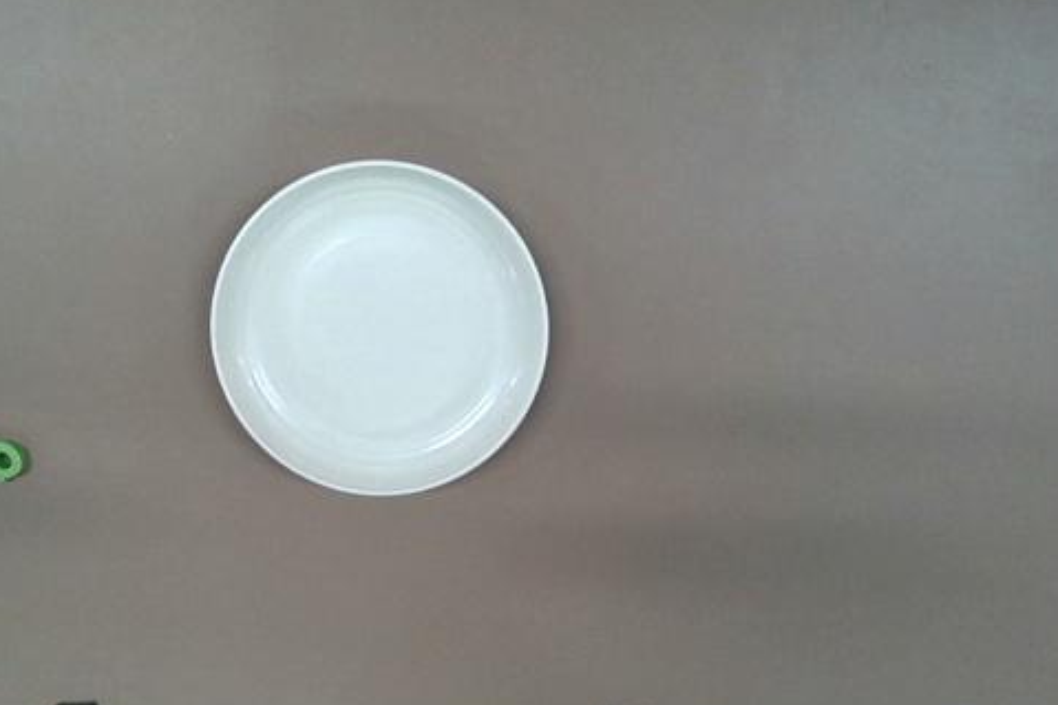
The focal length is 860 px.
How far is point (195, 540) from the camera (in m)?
0.561
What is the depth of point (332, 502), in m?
0.553
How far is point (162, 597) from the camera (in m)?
0.571
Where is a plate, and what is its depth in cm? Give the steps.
Location: (378, 314)
Opposite edges: (210, 328), (546, 328)
Span in the image = 546 - 210 = 336 px
Actual span ~ 19.7 cm
Distance from the camera = focal length * actual span / span in the image = 860 * 19.7 / 336 = 50.4 cm
